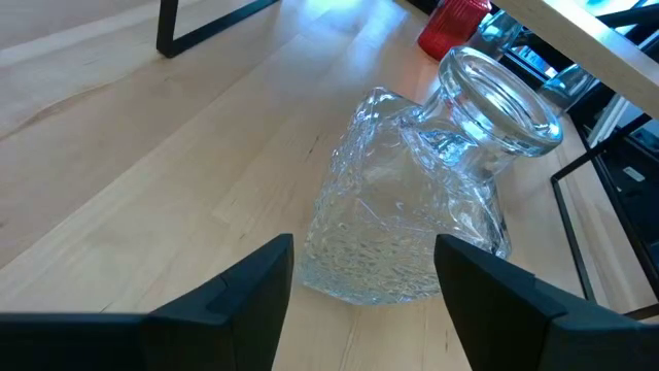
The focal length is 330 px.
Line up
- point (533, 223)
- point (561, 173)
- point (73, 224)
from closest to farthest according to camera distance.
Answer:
point (73, 224), point (533, 223), point (561, 173)

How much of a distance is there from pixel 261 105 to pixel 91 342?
22.2 cm

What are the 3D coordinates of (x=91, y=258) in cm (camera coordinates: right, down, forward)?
(-10.1, 2.9, 13.7)

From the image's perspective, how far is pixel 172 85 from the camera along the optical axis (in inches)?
8.44

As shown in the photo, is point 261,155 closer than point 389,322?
No

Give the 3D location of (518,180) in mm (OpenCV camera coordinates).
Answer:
(205, -8, 365)

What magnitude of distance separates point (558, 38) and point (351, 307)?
170 millimetres

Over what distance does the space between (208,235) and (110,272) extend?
1.71 inches

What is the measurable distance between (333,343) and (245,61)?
0.712 ft

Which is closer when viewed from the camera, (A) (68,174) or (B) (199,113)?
(A) (68,174)

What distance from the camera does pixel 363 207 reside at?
0.447 feet

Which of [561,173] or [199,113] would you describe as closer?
[199,113]

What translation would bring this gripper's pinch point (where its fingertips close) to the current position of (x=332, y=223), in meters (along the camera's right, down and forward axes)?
(-0.010, -0.004, 0.036)

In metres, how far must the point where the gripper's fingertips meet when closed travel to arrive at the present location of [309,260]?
0.062

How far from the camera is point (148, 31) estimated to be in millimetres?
233

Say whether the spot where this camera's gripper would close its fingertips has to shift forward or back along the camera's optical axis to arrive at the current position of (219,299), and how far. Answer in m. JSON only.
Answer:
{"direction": "back", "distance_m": 0.046}

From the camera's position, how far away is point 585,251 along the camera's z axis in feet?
1.111

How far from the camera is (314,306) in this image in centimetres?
17.0

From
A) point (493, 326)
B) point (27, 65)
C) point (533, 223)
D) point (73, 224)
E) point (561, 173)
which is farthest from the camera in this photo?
point (561, 173)

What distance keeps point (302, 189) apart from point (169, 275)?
0.093 m

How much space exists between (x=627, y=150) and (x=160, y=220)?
850 mm

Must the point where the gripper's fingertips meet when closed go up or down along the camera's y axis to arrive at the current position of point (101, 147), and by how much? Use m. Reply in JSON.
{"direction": "up", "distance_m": 0.040}

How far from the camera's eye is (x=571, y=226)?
0.361 meters

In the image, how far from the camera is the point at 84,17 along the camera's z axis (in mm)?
214

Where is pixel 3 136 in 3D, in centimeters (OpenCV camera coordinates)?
(-14.9, -2.3, 14.9)

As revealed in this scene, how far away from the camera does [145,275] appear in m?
0.143

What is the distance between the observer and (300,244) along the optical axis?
0.616ft
